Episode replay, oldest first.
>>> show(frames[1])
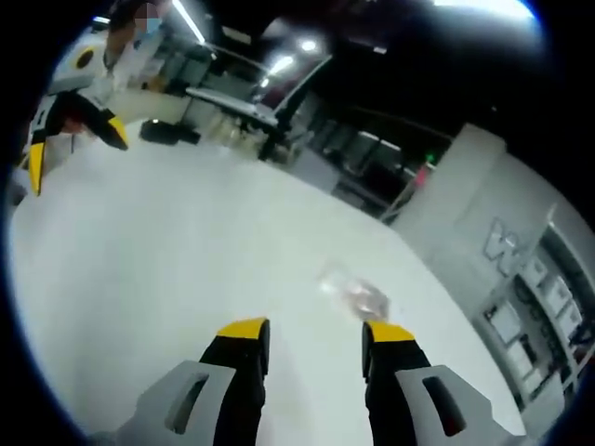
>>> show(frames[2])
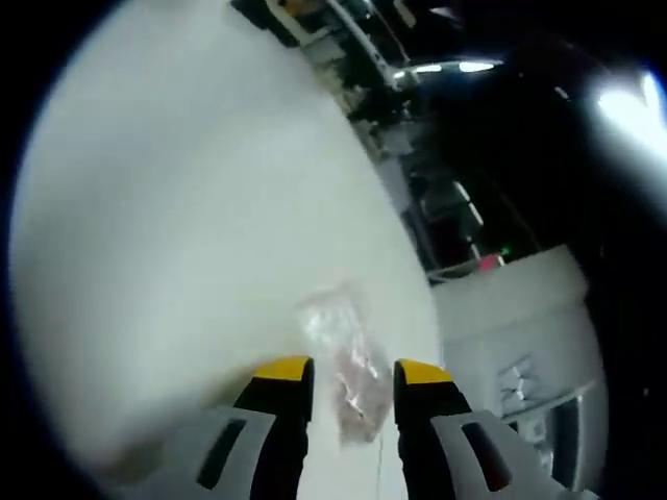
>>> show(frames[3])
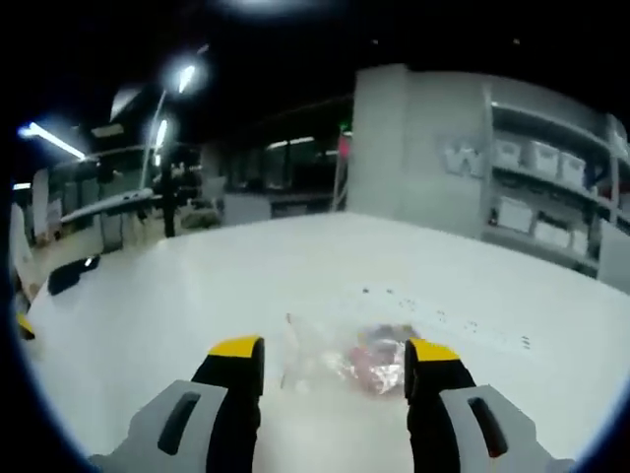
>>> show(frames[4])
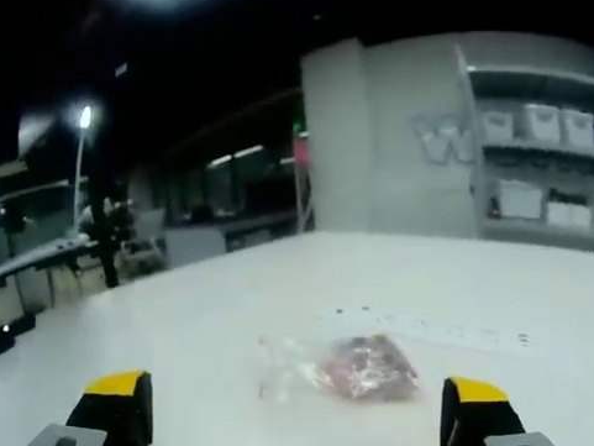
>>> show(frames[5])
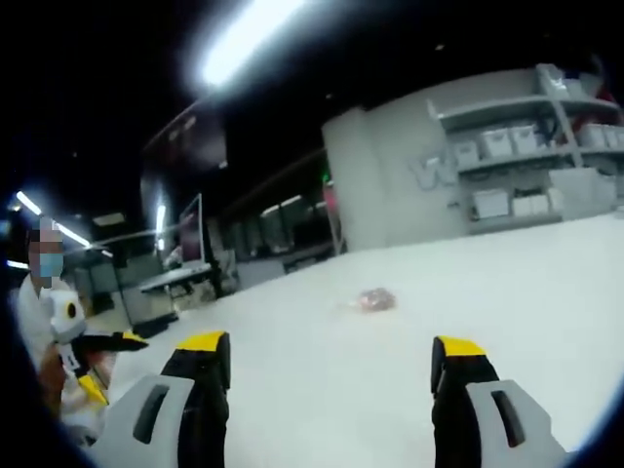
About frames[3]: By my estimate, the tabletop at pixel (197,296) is 0.24 m from the camera.
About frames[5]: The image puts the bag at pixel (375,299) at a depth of 0.38 m.
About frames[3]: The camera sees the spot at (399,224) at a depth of 0.87 m.
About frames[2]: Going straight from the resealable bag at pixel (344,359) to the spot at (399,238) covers 0.45 m.
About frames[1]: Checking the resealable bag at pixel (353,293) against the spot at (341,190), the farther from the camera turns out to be the spot at (341,190).
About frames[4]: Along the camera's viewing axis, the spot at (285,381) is 0.20 m out.
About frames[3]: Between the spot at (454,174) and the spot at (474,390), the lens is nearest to the spot at (474,390).
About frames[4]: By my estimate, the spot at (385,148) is 3.06 m from the camera.
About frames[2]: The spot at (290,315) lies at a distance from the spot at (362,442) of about 0.15 m.
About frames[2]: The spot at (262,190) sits 0.14 m from the camera.
